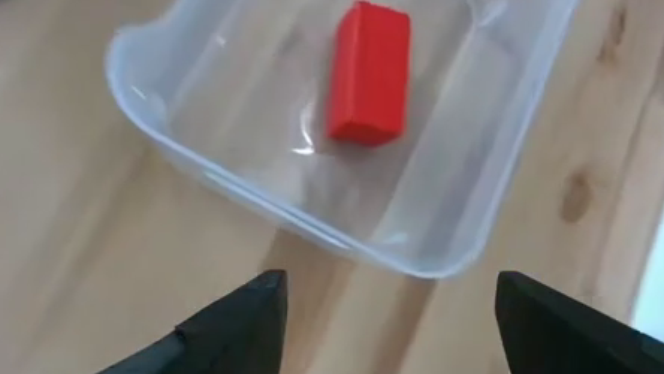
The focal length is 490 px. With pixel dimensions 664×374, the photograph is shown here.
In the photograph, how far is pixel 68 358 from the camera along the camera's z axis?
0.668 ft

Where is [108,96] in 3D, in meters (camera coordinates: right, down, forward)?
(-0.101, -0.041, 0.226)

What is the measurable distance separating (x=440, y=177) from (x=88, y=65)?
18.2 cm

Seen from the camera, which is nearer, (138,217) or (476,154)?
(138,217)

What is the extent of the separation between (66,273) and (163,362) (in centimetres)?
17.0

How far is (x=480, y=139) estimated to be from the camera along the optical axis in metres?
0.281

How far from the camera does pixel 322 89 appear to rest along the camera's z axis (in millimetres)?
257

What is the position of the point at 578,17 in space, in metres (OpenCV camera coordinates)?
(0.165, -0.113, 0.320)

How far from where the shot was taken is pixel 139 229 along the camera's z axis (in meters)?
0.220

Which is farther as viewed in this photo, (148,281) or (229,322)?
(148,281)

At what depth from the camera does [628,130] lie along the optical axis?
0.316 m

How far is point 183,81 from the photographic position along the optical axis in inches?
9.33

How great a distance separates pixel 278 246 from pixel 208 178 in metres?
0.046

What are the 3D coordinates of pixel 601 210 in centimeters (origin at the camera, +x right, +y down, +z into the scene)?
(17.2, 1.5, 29.9)

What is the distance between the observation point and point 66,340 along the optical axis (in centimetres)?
20.4

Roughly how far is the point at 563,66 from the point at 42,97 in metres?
0.293

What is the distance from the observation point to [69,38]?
0.226m

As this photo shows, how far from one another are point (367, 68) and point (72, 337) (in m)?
0.175

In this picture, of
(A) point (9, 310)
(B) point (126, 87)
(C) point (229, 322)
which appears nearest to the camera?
(C) point (229, 322)

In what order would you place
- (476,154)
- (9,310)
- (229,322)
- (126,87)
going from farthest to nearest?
(476,154) → (126,87) → (9,310) → (229,322)

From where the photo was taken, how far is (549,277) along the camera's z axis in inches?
11.00

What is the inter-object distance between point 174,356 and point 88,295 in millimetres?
167
